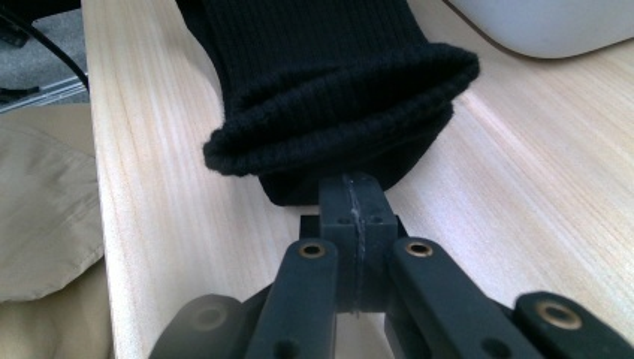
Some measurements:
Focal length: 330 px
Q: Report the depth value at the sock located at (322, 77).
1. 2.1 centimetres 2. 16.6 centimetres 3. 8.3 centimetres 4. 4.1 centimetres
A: 3. 8.3 centimetres
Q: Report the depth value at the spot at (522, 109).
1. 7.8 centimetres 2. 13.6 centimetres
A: 2. 13.6 centimetres
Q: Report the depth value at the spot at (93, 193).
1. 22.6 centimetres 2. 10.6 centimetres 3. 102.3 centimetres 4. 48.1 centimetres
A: 1. 22.6 centimetres
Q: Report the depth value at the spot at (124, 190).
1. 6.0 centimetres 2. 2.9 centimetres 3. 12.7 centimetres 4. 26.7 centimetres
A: 3. 12.7 centimetres
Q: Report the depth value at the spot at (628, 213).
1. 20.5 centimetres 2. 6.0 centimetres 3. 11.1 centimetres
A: 3. 11.1 centimetres
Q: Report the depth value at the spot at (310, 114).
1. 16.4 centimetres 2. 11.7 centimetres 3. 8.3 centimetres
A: 3. 8.3 centimetres
